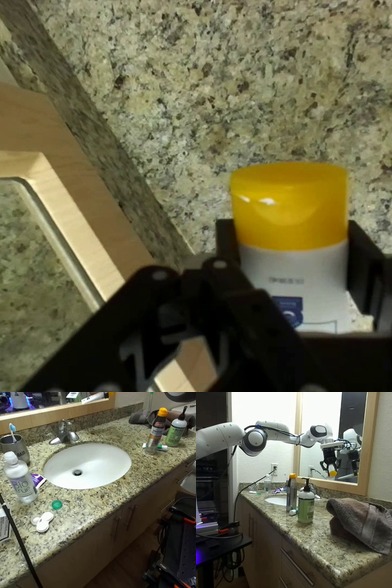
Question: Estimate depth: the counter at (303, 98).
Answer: ~33.8 centimeters

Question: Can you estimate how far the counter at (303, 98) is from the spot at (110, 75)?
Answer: ~17.9 centimeters

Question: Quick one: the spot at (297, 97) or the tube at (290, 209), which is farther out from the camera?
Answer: The spot at (297, 97)

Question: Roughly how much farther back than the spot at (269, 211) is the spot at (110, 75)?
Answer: ~24.0 centimeters

